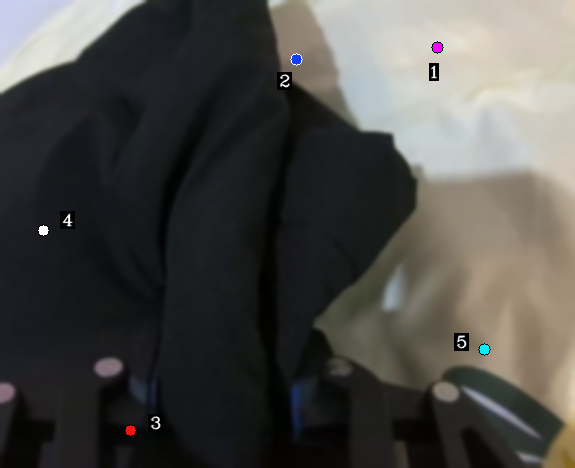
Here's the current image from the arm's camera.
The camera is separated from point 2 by 0.213 metres.
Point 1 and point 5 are 0.160 metres apart.
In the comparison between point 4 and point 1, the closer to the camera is point 4.
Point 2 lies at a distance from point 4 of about 0.183 metres.
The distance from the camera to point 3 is 0.065 metres.
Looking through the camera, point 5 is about 0.119 metres away.
